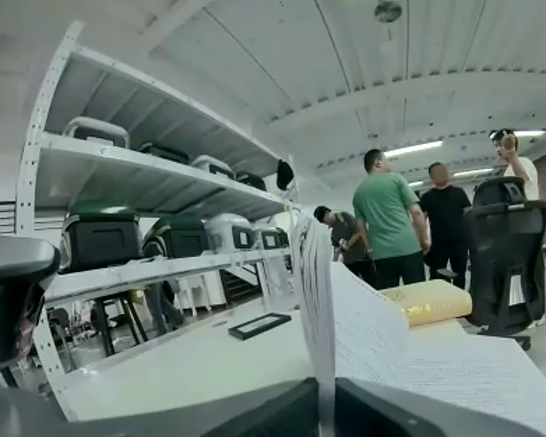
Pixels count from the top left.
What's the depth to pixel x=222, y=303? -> 4.10 meters.
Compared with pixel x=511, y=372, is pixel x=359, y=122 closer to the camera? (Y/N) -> N.
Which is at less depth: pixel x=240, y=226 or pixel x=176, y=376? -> Pixel x=176, y=376.
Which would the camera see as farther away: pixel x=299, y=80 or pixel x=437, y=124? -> Pixel x=437, y=124.
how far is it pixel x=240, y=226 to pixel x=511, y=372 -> 1.37 meters.
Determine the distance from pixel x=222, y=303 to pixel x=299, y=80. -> 3.92 meters.
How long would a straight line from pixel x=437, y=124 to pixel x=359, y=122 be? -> 1.49 meters.
